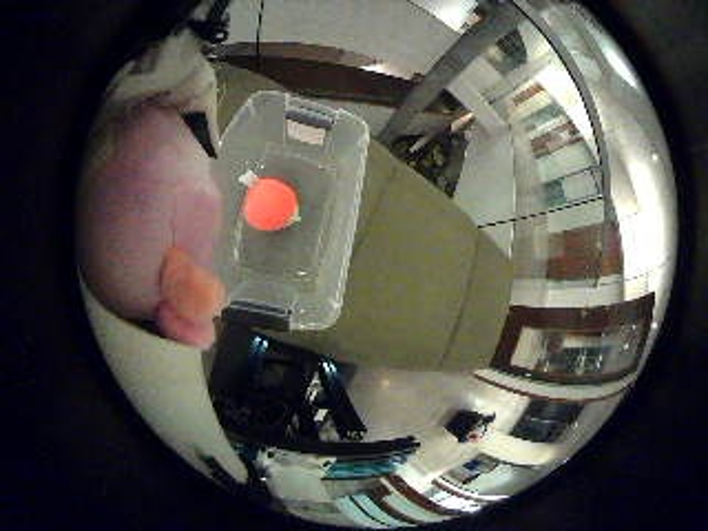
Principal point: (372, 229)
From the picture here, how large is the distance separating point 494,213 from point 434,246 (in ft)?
9.150

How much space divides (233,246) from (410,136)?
19.514ft

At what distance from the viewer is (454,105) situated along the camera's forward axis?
4369mm

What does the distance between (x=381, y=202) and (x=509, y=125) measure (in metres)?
5.434

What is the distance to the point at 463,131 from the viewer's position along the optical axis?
16.941 ft

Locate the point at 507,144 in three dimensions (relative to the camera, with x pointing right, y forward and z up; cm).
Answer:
(329.9, 310.7, 199.2)

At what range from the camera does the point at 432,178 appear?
15.904ft

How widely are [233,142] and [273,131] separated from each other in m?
0.146

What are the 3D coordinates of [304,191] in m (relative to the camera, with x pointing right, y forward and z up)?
(-0.207, 0.457, 0.099)

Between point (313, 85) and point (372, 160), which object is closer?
point (372, 160)

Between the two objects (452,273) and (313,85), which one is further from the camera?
(313,85)

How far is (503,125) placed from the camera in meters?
3.564

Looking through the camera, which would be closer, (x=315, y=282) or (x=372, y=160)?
(x=315, y=282)

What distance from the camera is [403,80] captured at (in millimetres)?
4143

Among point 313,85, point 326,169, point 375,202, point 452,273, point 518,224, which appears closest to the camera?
point 326,169

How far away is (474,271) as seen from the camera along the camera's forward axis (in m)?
0.724

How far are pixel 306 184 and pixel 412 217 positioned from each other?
38.8 cm

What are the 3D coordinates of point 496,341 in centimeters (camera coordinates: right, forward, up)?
(78.6, 75.4, -75.3)

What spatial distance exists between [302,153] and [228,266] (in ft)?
1.256

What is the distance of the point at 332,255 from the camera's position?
354 millimetres

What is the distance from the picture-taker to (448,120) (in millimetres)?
4873

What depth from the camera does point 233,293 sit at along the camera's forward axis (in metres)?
0.252

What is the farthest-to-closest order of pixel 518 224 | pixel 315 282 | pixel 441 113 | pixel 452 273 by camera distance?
pixel 441 113, pixel 518 224, pixel 452 273, pixel 315 282
